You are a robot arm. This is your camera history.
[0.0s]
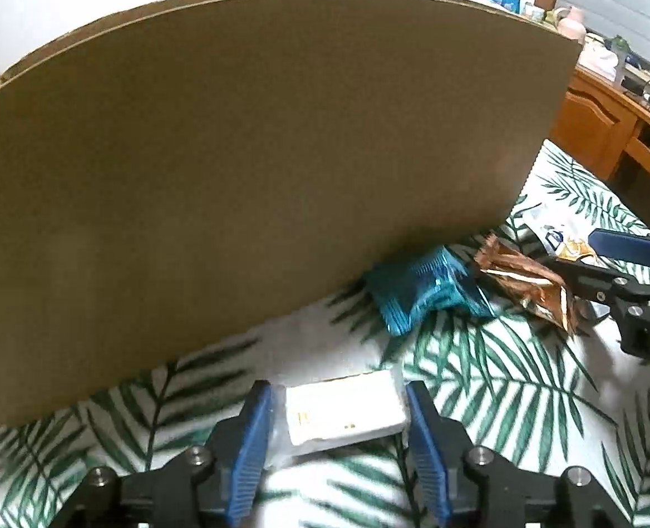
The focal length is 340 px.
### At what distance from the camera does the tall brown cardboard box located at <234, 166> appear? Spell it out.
eight centimetres

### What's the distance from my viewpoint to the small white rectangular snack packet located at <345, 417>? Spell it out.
ten centimetres

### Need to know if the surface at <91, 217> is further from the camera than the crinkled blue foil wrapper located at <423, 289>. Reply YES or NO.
NO

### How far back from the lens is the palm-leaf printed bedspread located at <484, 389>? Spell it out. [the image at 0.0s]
twelve centimetres

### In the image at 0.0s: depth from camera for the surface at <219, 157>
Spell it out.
eight centimetres

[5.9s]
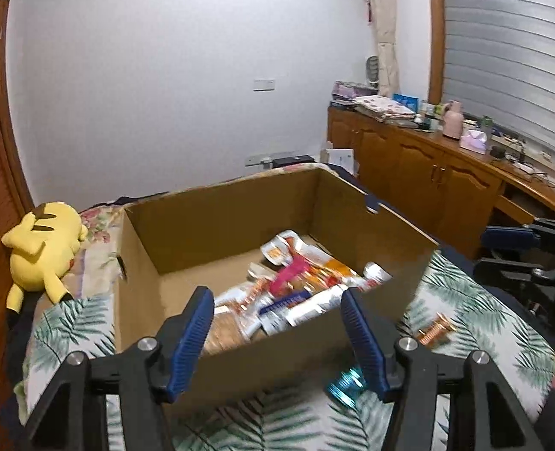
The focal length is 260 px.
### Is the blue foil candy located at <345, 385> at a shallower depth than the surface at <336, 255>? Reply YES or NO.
YES

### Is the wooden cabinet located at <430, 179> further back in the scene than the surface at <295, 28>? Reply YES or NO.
NO

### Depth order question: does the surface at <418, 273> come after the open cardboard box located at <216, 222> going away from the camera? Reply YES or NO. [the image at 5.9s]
NO

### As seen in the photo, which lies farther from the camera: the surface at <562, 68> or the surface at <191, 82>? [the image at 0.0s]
the surface at <562, 68>

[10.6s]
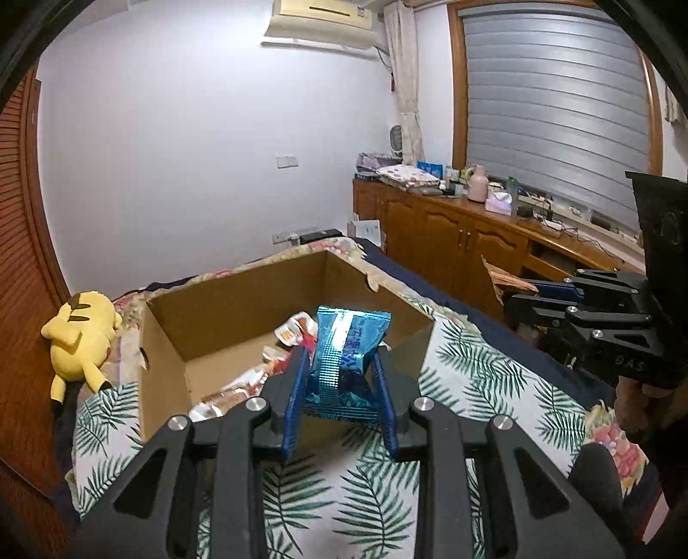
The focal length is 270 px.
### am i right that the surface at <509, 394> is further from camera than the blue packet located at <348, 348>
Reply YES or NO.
YES

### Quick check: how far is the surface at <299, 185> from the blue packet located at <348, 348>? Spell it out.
two hundred seven centimetres

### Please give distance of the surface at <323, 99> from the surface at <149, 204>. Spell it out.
one hundred fifty-two centimetres

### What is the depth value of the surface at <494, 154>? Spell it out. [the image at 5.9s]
one hundred ten centimetres

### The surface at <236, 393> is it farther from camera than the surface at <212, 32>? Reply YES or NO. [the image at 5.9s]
NO

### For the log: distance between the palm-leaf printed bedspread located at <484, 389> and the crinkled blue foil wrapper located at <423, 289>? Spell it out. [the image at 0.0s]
five centimetres

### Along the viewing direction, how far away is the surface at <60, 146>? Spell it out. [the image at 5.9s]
one hundred thirty-four centimetres

